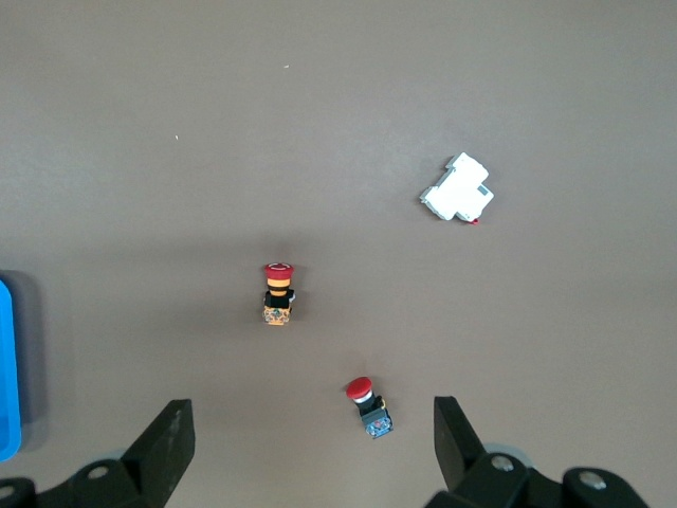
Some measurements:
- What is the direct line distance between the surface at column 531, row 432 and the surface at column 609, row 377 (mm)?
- 137 mm.
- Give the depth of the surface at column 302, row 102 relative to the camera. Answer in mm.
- 521 mm.
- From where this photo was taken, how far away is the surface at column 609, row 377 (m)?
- 0.585 m.
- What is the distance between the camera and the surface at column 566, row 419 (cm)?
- 59.4 cm.
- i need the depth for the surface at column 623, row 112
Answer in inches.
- 20.8 in.
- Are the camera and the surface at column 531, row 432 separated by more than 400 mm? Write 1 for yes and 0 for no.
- 1
